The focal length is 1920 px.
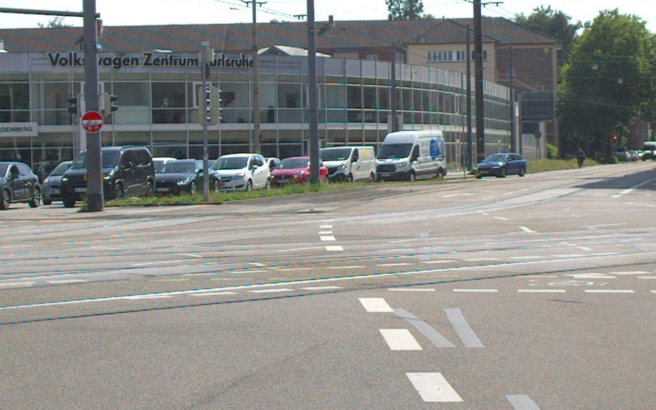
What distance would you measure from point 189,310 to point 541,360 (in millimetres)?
4735

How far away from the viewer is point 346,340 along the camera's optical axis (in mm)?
15931

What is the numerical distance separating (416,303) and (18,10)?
35.2m

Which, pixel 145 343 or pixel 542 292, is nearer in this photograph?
pixel 145 343

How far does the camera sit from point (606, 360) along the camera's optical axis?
1465 cm

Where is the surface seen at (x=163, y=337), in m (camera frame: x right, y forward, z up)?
(-1.38, 16.08, -1.10)

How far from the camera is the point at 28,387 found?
12974 mm

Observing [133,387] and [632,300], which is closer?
[133,387]

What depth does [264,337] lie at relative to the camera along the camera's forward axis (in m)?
16.0

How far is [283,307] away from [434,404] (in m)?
6.43

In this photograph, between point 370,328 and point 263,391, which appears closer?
point 263,391

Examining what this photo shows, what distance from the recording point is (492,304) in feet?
62.5

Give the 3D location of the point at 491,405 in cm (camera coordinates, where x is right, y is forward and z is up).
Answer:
(103, 1219, -125)

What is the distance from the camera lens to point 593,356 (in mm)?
14975

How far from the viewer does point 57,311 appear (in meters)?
18.3

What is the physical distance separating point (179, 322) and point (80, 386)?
4.22 meters

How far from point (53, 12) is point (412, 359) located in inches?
1532

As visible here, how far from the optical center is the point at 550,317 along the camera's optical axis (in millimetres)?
17789

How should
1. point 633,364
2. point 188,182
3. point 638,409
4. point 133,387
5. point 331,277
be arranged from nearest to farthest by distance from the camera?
point 638,409, point 133,387, point 633,364, point 331,277, point 188,182

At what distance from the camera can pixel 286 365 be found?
14.3 m

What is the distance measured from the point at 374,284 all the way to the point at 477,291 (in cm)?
132

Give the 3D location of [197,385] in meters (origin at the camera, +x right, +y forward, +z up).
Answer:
(-0.89, 13.16, -1.22)

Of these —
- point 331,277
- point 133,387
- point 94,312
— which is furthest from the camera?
point 331,277
